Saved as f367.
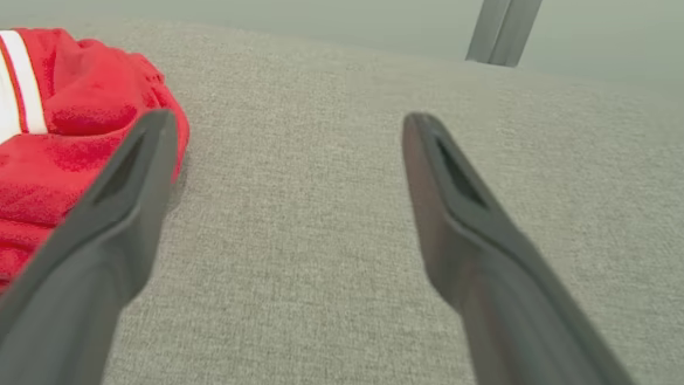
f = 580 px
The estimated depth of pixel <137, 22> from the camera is 0.448 metres.
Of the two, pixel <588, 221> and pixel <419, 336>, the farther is pixel <588, 221>.
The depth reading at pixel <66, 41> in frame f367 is 0.278 metres.
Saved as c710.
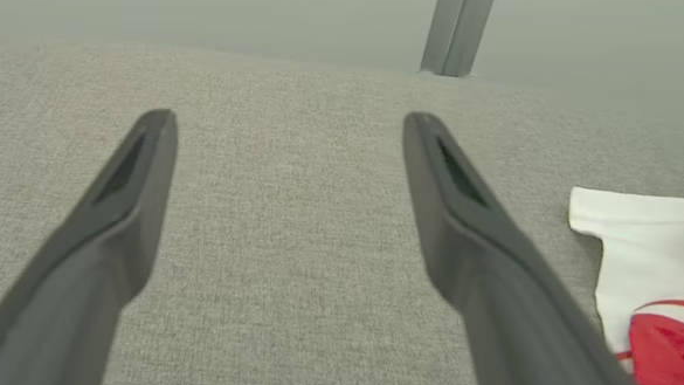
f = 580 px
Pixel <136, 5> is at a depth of 0.722 metres.
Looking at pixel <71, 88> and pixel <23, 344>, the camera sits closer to pixel <23, 344>.
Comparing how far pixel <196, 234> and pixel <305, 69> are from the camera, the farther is pixel <305, 69>.
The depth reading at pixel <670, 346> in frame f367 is 0.270 metres.
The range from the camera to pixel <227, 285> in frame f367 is 0.248 metres.
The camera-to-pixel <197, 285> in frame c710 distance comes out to 0.259 metres.
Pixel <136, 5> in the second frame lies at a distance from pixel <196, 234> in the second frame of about 0.557 metres.
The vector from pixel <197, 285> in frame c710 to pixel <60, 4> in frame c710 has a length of 0.624 metres.
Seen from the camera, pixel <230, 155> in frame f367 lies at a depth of 0.315 metres.
